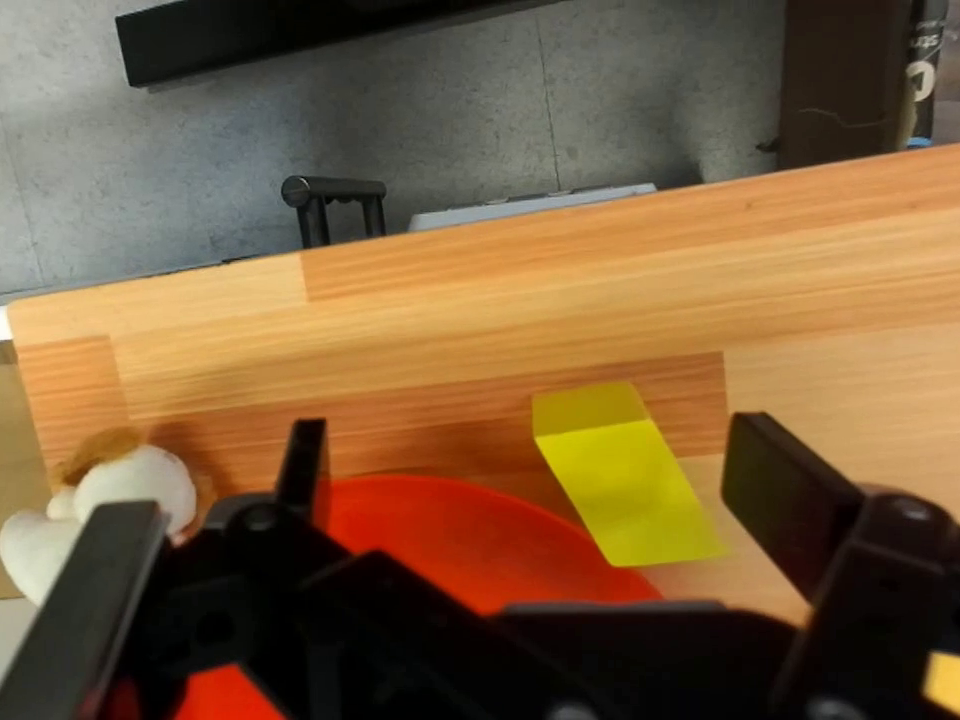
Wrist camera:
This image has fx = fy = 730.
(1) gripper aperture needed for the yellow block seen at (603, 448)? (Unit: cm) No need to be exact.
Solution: I'd say 3 centimetres.
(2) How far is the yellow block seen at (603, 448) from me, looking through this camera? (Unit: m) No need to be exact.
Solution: 0.18 metres from the camera.
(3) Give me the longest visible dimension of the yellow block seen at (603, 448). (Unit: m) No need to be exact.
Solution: Maybe 0.05 metres.
